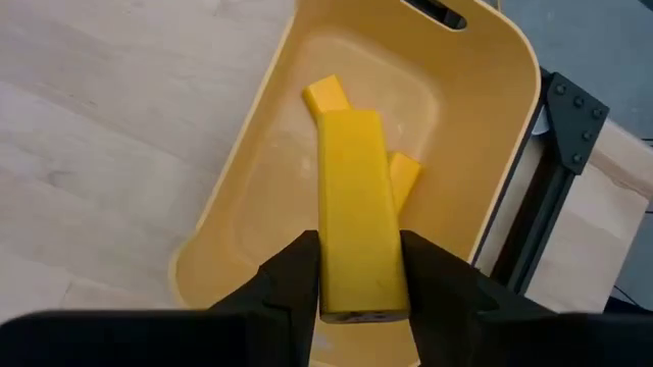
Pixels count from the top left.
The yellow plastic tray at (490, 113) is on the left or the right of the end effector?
Right.

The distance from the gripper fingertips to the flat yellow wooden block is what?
Approx. 1.7 cm.

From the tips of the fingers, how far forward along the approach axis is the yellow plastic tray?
Approx. 10.7 cm.

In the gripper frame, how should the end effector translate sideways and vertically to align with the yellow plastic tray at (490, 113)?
8.8 cm right, 2.7 cm up.

